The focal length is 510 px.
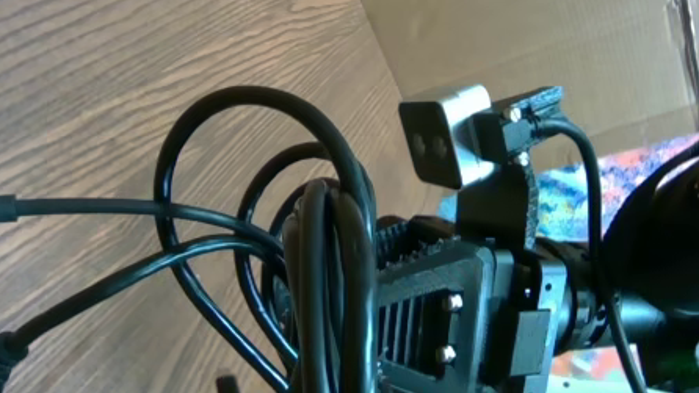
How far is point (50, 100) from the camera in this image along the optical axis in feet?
1.06

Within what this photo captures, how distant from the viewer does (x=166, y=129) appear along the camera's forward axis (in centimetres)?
40.4

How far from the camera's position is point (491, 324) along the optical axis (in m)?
0.20

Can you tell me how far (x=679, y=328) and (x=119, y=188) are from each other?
13.76 inches

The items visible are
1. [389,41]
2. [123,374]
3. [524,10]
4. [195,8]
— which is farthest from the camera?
[389,41]

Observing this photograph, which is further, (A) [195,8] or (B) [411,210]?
(B) [411,210]

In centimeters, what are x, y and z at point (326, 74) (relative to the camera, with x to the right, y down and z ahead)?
(-3.0, -16.1, 68.0)

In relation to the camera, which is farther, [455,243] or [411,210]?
[411,210]

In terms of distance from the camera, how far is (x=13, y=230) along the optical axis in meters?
0.28

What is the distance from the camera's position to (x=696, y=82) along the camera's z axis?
0.78 metres

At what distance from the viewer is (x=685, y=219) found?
20.5cm

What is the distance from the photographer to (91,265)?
31.7 centimetres

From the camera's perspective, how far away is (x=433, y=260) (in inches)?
7.59

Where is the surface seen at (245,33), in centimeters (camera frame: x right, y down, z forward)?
(-10.8, -16.9, 53.6)

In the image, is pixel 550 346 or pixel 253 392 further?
pixel 253 392

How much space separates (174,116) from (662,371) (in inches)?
14.80

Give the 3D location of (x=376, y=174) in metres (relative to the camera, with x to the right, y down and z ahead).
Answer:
(0.039, -0.031, 0.737)

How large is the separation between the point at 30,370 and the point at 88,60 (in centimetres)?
20.8

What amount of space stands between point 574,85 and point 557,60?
0.05 meters

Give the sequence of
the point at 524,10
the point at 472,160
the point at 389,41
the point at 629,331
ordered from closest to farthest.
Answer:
the point at 472,160
the point at 629,331
the point at 524,10
the point at 389,41

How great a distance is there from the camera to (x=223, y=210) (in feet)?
1.43

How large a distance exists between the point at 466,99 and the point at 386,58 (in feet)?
2.34

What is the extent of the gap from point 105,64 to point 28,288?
6.73 inches
